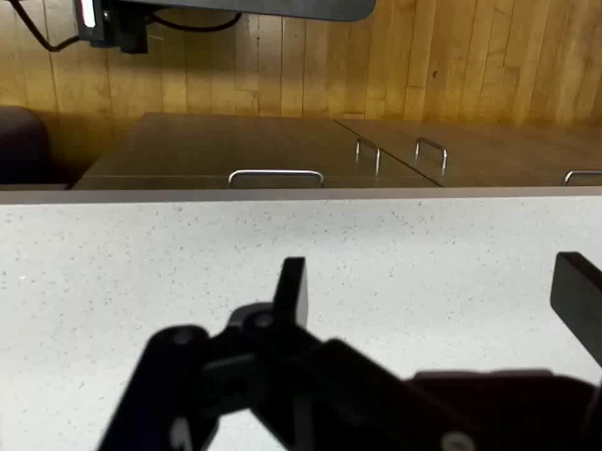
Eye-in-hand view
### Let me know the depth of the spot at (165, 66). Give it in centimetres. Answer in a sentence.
Looking through the camera, the spot at (165, 66) is about 113.6 cm away.

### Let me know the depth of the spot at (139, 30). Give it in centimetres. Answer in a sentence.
Looking through the camera, the spot at (139, 30) is about 38.9 cm away.

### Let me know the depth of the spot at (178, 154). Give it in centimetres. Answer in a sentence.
Looking through the camera, the spot at (178, 154) is about 69.4 cm away.

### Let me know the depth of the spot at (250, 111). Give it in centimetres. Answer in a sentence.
Looking through the camera, the spot at (250, 111) is about 120.6 cm away.

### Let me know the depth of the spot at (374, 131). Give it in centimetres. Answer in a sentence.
Looking through the camera, the spot at (374, 131) is about 102.3 cm away.

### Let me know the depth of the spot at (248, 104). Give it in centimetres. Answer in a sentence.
Looking through the camera, the spot at (248, 104) is about 119.9 cm away.

